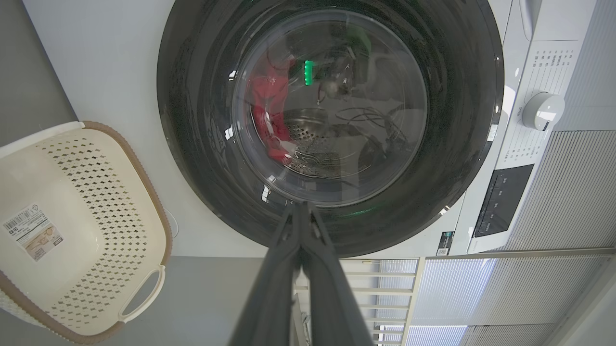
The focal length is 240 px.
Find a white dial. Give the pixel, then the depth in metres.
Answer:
(543, 110), 0.297 metres

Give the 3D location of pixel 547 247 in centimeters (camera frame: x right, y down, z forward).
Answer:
(139.6, 46.4, 130.3)

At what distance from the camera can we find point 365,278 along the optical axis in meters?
1.40

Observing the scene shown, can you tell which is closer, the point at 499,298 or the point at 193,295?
the point at 193,295

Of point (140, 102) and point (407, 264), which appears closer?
point (140, 102)

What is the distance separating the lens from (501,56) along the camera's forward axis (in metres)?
0.25

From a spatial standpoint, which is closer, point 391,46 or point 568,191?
point 391,46

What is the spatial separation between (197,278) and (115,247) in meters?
0.37

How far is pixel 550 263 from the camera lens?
1.34 meters

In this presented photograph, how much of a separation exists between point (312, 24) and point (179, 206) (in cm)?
38.8

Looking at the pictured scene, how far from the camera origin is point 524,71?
0.29m

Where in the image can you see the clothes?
(270, 110)

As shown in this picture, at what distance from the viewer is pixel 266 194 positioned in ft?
1.27

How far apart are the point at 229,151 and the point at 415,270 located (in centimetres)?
140.9

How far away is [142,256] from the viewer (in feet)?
1.37

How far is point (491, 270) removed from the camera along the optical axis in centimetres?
138.6

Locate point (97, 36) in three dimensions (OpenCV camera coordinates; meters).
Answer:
(-0.289, -0.181, 0.309)

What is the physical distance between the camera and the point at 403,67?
307 millimetres

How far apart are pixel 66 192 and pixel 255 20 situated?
1.338 feet

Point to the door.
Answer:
(192, 120)
